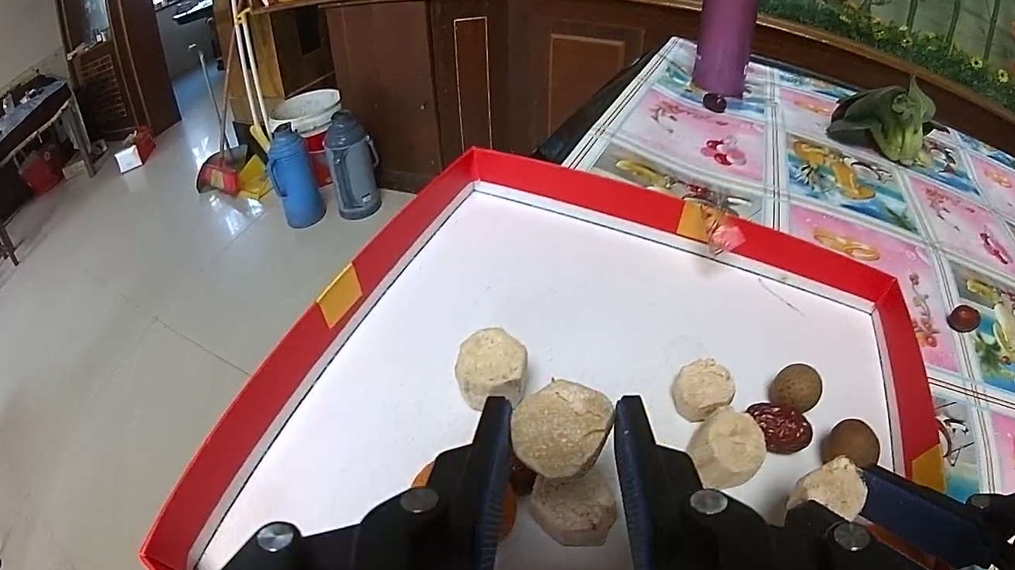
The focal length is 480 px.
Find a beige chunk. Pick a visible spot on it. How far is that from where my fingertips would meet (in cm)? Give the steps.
Where the fingertips would meet: at (559, 417), depth ≈ 13.1 cm
Beige chunk: at (563, 423), depth ≈ 11.5 cm
Ahead = object depth − fingertip depth = 11.5 − 13.1 = -1.6 cm
Right of the fingertips ≈ 0.1 cm
Down from the fingertips ≈ -0.2 cm
Distance = √(ahead² + right² + down²) = √((-1.6)² + 0.1² + (-0.2)²) = 1.6 cm
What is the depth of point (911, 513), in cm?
10.4
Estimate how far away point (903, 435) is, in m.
0.172
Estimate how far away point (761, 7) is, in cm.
108.8
